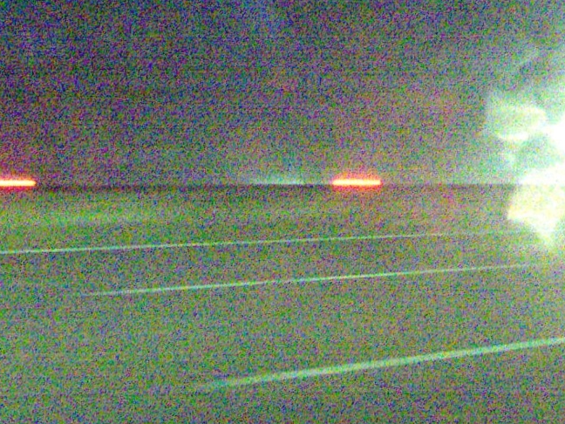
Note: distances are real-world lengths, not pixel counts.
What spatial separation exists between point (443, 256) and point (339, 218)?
433 centimetres

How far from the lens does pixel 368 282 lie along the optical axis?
9.61 metres

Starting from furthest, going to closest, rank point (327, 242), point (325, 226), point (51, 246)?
point (325, 226) > point (327, 242) > point (51, 246)

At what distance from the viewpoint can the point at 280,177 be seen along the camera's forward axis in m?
18.7

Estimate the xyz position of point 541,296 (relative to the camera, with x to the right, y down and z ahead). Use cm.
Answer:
(266, 83, 872)

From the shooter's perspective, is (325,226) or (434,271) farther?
(325,226)

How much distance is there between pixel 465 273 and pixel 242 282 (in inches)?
110

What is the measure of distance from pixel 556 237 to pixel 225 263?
21.0 ft

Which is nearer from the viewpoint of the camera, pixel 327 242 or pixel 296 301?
pixel 296 301

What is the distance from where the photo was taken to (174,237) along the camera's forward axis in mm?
13858

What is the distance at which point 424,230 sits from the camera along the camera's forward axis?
15.9 m

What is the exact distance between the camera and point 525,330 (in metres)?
7.14

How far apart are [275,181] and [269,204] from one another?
3.21 m

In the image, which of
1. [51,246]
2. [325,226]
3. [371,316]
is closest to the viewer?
[371,316]

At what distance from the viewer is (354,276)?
1012 cm

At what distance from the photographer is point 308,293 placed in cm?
888

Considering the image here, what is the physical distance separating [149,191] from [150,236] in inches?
38.4

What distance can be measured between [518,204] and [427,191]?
7.62 feet

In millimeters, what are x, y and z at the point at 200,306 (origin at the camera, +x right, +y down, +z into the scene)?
(-746, 832, 8116)

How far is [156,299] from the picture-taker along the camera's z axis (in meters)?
8.35

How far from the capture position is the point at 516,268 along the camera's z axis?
421 inches

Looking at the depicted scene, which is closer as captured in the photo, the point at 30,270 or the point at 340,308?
the point at 340,308

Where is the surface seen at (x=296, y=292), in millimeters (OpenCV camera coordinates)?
(151, 791, 8905)
